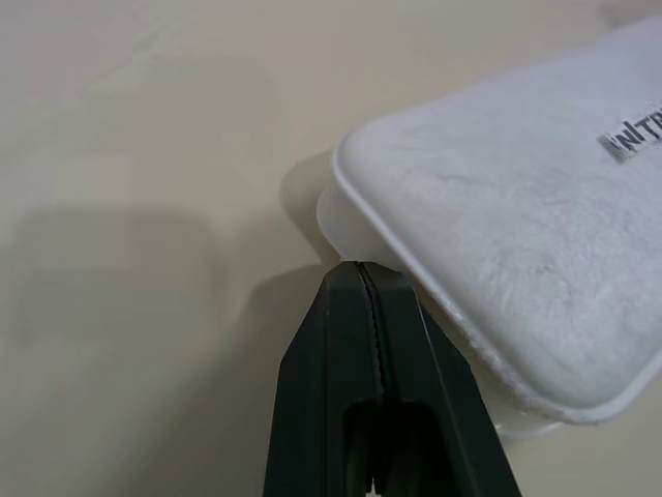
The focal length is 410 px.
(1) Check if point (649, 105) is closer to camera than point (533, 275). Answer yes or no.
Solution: No
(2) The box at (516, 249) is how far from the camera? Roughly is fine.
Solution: 3 inches
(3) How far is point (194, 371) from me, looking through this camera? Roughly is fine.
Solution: 4 inches
